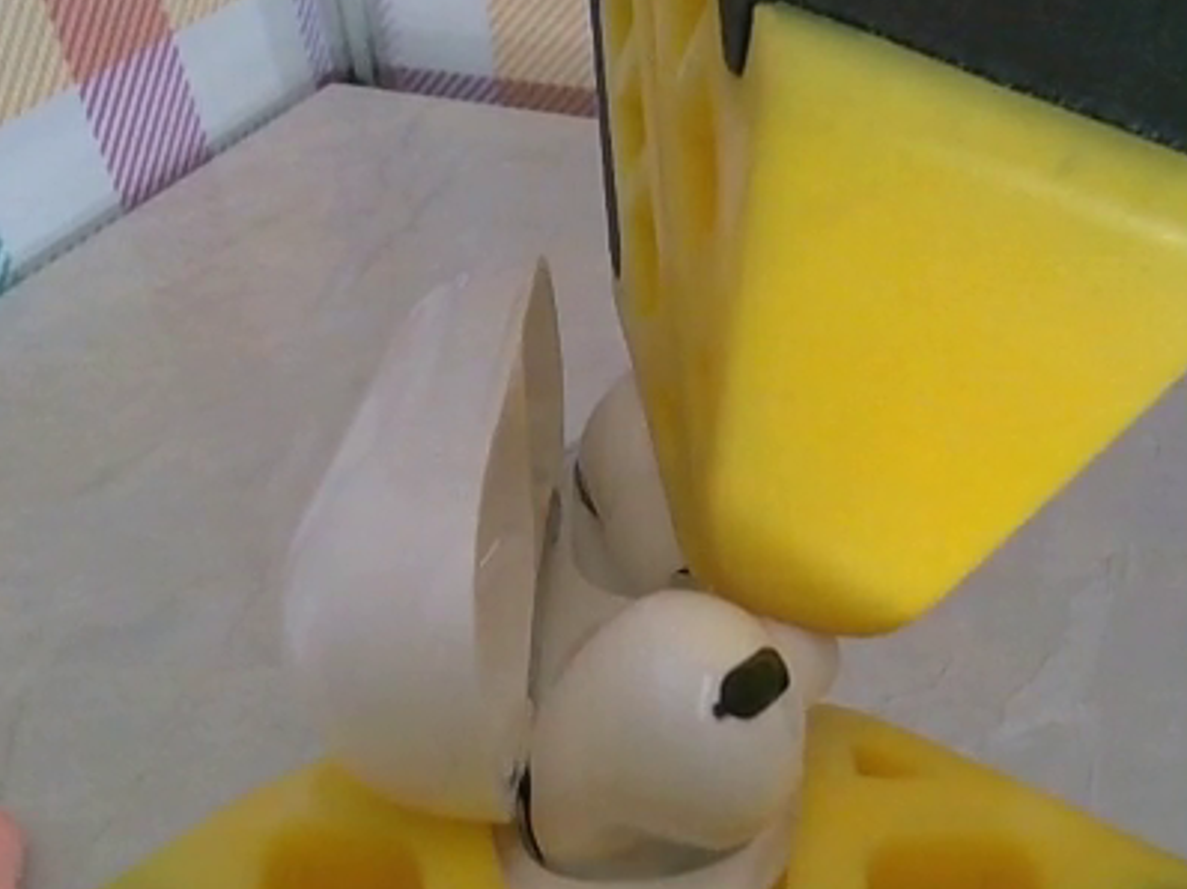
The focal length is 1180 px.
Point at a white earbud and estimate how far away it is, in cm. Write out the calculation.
Location: (669, 729)
Endpoints: (662, 595), (662, 866)
Span in the image = 866 - 595 = 271 px
Real span ~ 1.5 cm
Depth = focal length * real span / span in the image = 1180 * 1.5 / 271 = 6.5 cm
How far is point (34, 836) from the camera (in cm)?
38.2
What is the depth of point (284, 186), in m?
0.76
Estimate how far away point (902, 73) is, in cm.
6.1
